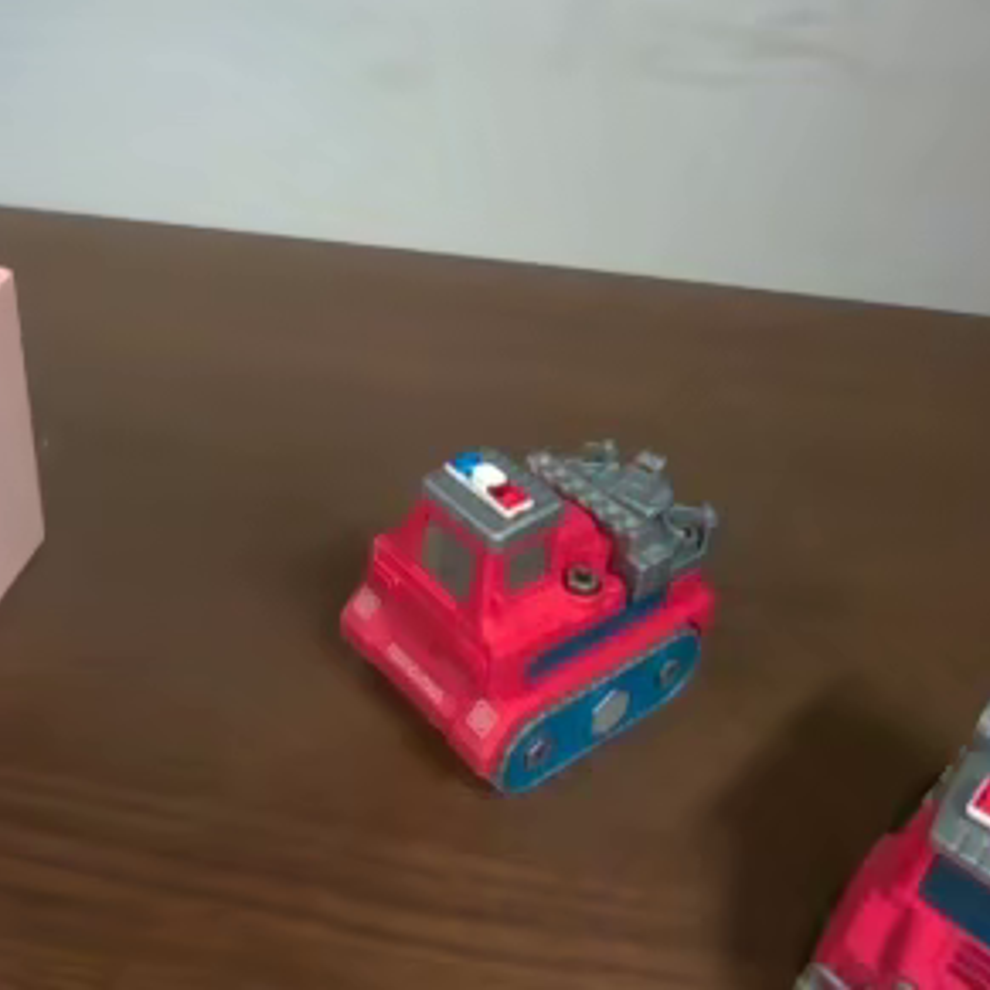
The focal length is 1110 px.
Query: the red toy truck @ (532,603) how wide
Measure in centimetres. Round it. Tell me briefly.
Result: The red toy truck @ (532,603): about 10 cm.
